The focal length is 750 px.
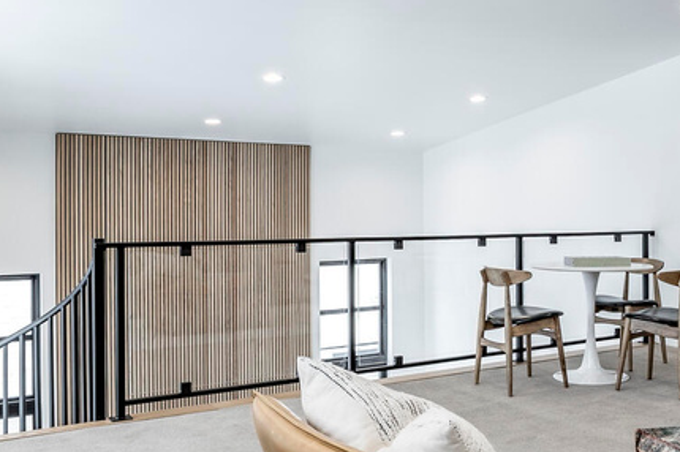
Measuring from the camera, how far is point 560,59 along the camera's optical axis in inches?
235

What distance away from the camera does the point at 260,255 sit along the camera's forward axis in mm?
5227

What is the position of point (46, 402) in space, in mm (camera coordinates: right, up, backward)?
(-3079, -1921, -9106)

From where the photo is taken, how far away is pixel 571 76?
257 inches

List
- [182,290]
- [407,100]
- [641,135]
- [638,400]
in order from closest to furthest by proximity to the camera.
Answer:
[638,400]
[182,290]
[641,135]
[407,100]

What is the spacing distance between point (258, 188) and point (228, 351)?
16.0 feet

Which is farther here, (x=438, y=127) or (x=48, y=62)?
(x=438, y=127)

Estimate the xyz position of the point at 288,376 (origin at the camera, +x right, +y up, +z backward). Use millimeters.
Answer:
(-294, -985, -5093)

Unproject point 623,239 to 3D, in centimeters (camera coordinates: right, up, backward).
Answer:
(245, -12, -610)

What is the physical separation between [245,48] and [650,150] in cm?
342

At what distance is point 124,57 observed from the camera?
6104mm

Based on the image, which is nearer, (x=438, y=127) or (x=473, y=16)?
(x=473, y=16)

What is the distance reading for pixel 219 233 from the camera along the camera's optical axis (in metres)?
9.77

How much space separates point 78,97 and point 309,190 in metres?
3.39

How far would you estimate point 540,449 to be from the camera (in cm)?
329

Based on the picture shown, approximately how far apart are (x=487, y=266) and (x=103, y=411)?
2.56 meters

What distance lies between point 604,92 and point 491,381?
330cm

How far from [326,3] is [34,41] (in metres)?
2.14

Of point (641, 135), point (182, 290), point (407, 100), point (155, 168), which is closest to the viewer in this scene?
point (182, 290)

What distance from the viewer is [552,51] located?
5.76m

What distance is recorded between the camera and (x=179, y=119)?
8444mm

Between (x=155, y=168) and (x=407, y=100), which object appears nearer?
(x=407, y=100)

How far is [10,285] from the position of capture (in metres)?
9.31
